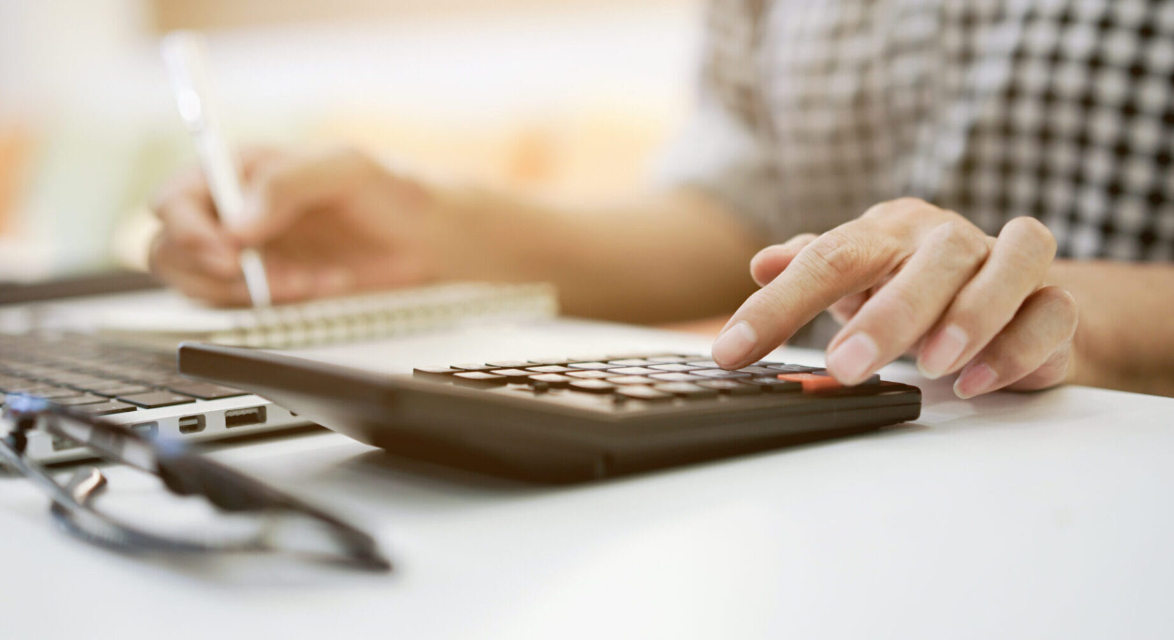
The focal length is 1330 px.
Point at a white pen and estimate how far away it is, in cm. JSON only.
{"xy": [211, 143], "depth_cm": 60.5}
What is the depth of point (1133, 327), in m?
0.45
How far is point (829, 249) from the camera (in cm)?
34.2
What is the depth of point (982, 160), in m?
0.56
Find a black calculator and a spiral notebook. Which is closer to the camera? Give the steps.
Black calculator: pixel (567, 409), depth ≈ 27.3 cm
Spiral notebook: pixel (334, 317), depth ≈ 46.8 cm
Compare the depths: 27.3 < 46.8
Closer: black calculator
